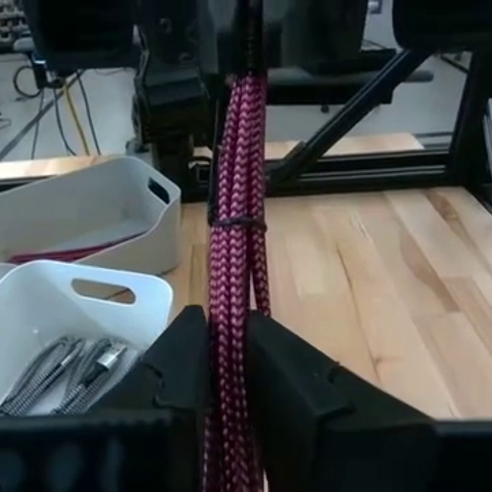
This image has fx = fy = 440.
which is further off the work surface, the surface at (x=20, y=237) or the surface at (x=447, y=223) The surface at (x=20, y=237)
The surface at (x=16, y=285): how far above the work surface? 2.8 inches
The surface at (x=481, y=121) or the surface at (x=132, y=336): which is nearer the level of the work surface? The surface at (x=132, y=336)
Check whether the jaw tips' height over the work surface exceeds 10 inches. No
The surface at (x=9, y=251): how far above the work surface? 0.6 inches
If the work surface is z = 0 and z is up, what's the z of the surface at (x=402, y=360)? 0.0 inches
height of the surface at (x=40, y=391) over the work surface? 0.6 inches
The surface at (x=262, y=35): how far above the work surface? 10.2 inches
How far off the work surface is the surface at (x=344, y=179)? 0.7 inches
